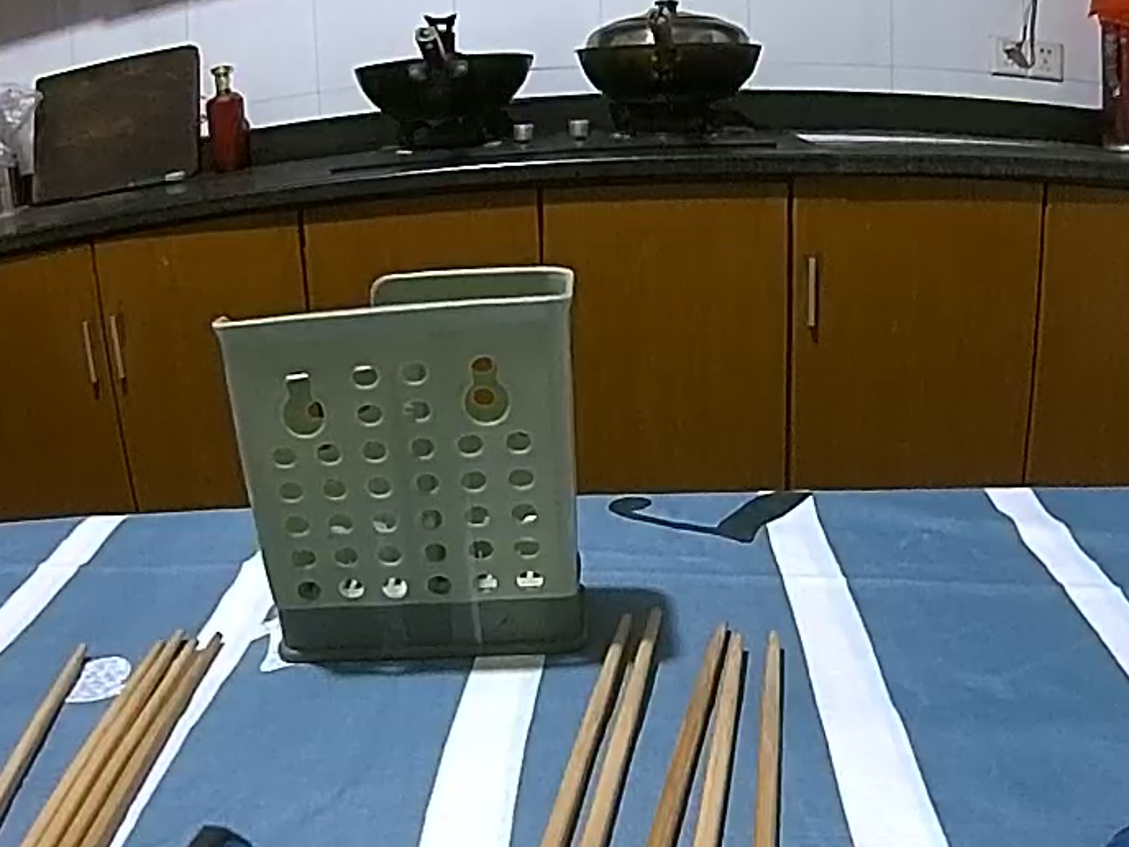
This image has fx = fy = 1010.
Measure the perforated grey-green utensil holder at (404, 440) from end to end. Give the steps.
True size: about 15.6 cm
Edges: (392, 275), (404, 656)
Apparent size = sqrt((404 - 392)^2 + (656 - 275)^2) = 381 px
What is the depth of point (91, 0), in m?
1.707
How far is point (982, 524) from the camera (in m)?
0.525
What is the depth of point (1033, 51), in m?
1.896
